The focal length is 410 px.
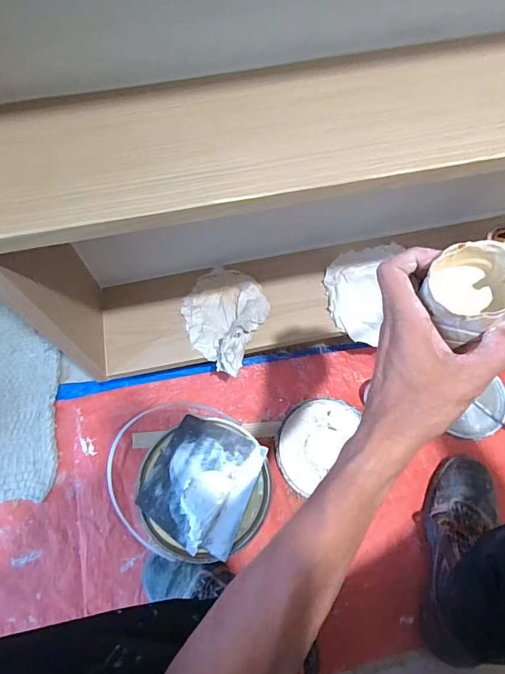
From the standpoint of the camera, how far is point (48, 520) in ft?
2.172

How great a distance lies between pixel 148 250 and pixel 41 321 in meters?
0.255

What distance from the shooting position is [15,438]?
27.84 inches

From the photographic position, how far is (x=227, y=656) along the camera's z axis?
25.3 centimetres

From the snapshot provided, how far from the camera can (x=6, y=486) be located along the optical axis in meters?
0.680

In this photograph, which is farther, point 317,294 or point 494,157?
point 317,294

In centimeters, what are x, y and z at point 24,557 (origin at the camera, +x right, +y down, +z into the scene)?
(-35.4, 34.1, 63.6)

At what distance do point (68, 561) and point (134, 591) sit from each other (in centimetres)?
11.5

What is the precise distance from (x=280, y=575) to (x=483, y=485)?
0.494 metres

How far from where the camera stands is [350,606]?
0.609 m

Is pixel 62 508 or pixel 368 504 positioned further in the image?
pixel 62 508

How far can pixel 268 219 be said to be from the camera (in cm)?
69.1

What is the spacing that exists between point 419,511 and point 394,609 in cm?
14.7

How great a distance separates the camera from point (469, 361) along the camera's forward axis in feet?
0.913

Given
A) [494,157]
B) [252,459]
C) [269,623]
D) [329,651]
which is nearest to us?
[269,623]

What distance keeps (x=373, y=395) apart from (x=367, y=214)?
0.483m

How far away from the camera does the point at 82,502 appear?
2.198 ft

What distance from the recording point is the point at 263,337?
2.138 feet

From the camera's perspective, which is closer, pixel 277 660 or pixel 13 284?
pixel 277 660

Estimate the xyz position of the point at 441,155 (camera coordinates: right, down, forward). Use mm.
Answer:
(174, -167, 379)

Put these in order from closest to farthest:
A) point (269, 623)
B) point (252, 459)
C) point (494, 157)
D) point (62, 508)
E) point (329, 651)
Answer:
point (269, 623) → point (494, 157) → point (252, 459) → point (329, 651) → point (62, 508)

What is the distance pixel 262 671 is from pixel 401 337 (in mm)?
232

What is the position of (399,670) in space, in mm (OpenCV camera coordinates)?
(205, 467, 575)
